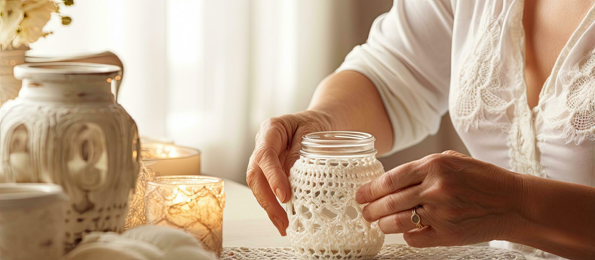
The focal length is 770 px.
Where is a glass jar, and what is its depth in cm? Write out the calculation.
Pixel: (189, 207)
Edges: (147, 184), (222, 225)
Apparent size = sqrt((222 - 147)**2 + (225 - 184)**2) = 85 px
Actual size ~ 8.3 cm
Distance = focal length * actual size / apparent size = 770 * 8.3 / 85 = 75.2 cm
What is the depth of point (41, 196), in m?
0.535
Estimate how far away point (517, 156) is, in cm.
99.3
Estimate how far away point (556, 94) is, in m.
0.921
